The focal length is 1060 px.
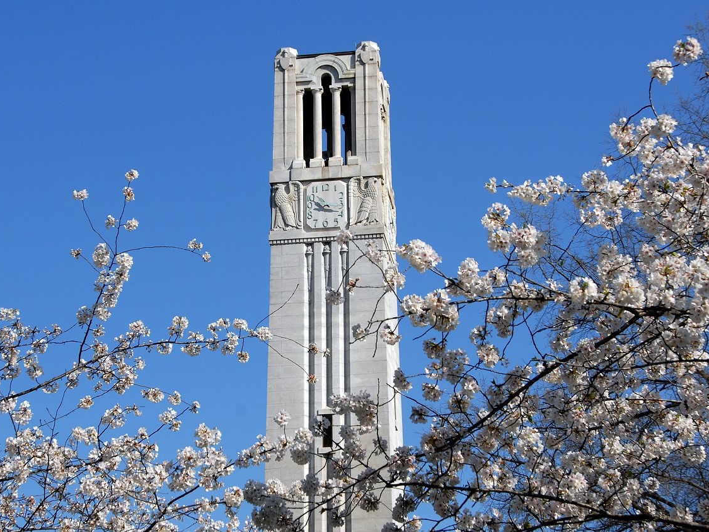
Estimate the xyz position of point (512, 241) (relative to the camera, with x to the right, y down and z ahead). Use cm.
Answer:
(132, -20, 891)

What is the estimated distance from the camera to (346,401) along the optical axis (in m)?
9.72

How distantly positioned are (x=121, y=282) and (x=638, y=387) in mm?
6220

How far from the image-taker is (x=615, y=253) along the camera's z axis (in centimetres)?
885

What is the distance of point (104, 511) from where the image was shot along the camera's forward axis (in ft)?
41.5

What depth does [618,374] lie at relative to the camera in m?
10.0

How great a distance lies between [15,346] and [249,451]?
3.07 m

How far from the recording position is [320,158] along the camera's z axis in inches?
1078

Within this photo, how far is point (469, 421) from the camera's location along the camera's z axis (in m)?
9.37

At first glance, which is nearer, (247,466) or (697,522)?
(697,522)

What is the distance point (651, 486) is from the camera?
40.4 ft

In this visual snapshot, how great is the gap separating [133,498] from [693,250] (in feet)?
24.1

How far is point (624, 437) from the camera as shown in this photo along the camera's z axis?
10899 mm

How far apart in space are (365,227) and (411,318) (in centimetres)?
1754

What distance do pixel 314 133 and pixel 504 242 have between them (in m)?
19.8

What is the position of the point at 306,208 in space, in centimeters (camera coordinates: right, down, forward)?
(-122, -146, 2691)

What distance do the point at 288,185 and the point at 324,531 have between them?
8.67 meters

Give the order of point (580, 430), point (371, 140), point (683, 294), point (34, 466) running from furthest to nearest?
1. point (371, 140)
2. point (34, 466)
3. point (580, 430)
4. point (683, 294)

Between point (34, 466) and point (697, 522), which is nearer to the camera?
point (697, 522)

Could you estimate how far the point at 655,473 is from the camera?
38.4ft

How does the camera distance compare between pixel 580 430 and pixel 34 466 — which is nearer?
pixel 580 430

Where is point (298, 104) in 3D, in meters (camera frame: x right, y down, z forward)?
(-1.50, -4.33, 28.35)

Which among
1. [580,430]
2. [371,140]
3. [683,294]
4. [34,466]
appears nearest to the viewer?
[683,294]
